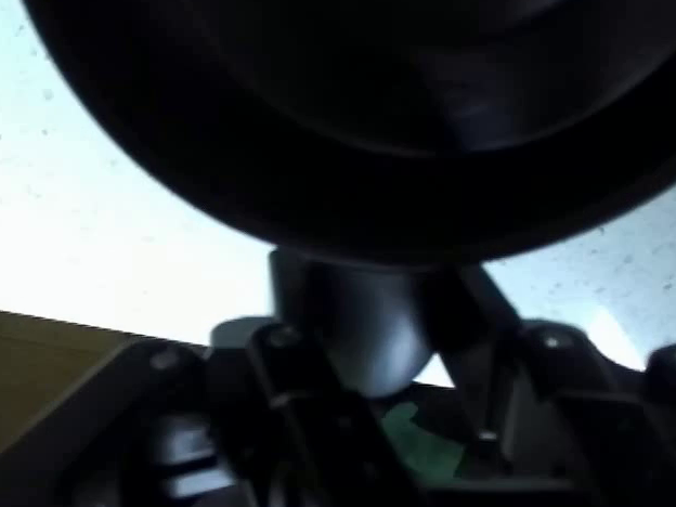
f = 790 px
Input: Where along the depth axis is the surface at (18, 114), counting from the camera? [metres]
Output: 0.305 m
Input: depth from camera for the surface at (415, 432)
[metres]
Output: 0.836 m
Input: Give me the direct distance from the surface at (51, 218) to the surface at (498, 276). [metres]
Output: 0.200 m
Input: Say the depth of the surface at (498, 276). [metres]
Output: 0.370 m
Input: the surface at (156, 288) vs the surface at (60, 462), which is further away
Output: the surface at (156, 288)
Input: So how far away from us is the surface at (562, 297) in this picture? [metres]
Output: 0.380 m
Input: Between the surface at (60, 462) and the surface at (156, 288), what's the distance? [metres]
Output: 0.264 m
